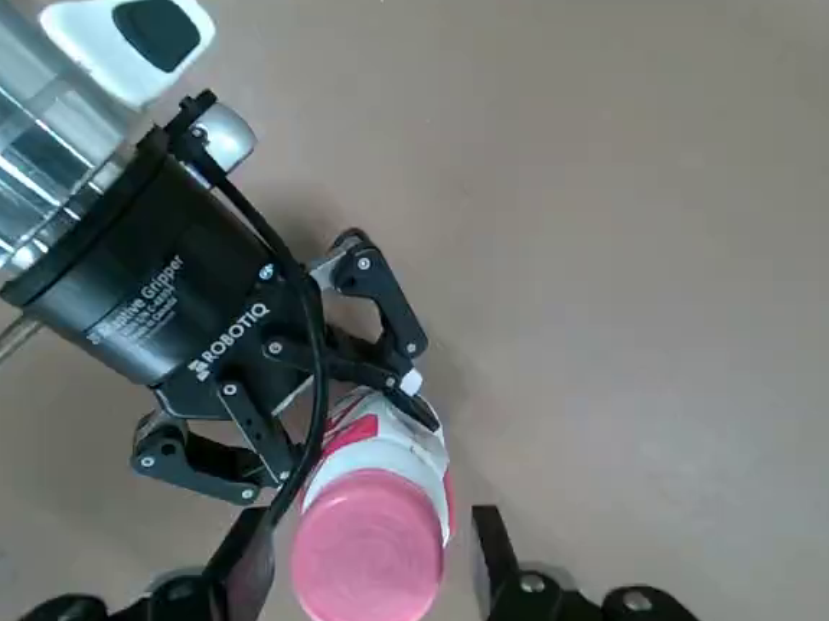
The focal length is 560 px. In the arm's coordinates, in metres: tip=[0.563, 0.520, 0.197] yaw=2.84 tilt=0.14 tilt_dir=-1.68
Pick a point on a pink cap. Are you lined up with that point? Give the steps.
Pink cap: pixel (366, 554)
Where the gripper would land: (375, 525)
Offset right in the picture ≈ -0.001 m
Offset up in the picture ≈ -0.003 m
Picture right, in the arm's axes = (cos(yaw), sin(yaw)) = (cos(2.84), sin(2.84)) = (-0.955, 0.297)
Picture up, in the arm's axes = (-sin(yaw), cos(yaw)) = (-0.297, -0.955)
Move = offset right * picture right + offset up * picture up = -0.001 * (-0.955, 0.297) + (-0.003) * (-0.297, -0.955) = (0.002, 0.003) m
Target = tip + move = (0.563, 0.520) + (0.002, 0.003) = (0.565, 0.523) m
Distance to move = sqrt(0.002^2 + 0.003^2) = 0.004 m
Lined up (within 0.02 m)? 0.004 < 0.02, so yes
